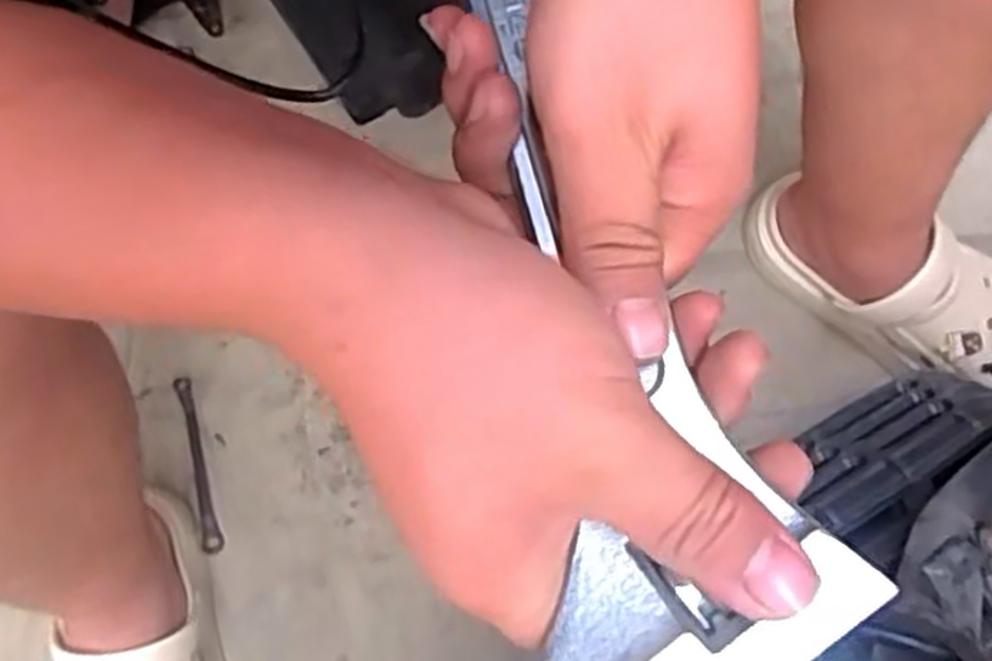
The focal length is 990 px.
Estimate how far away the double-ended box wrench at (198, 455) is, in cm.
77.7
